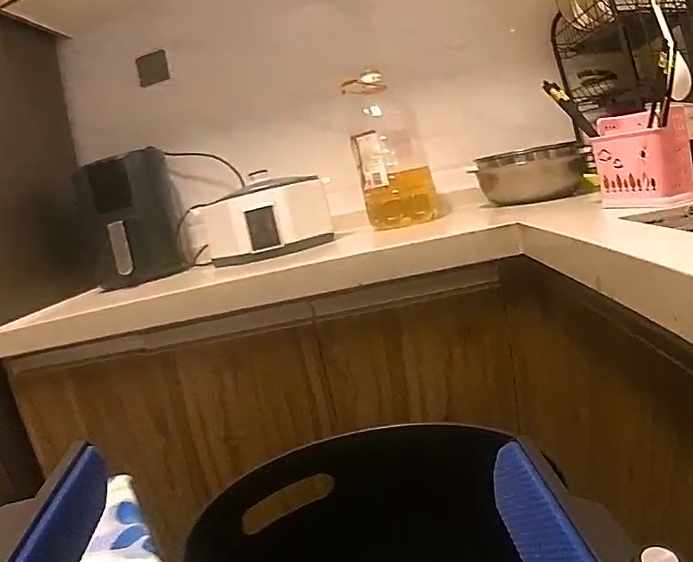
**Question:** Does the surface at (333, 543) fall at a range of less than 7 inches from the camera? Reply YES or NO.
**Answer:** NO

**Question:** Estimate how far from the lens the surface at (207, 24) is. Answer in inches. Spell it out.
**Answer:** fifty-two inches

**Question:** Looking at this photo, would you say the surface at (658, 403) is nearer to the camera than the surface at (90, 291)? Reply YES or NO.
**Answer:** YES

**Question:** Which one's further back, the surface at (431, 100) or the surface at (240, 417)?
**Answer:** the surface at (431, 100)

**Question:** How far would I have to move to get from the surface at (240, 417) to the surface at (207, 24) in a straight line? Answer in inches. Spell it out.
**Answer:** forty-one inches

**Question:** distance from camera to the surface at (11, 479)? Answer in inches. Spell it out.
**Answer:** thirty-five inches

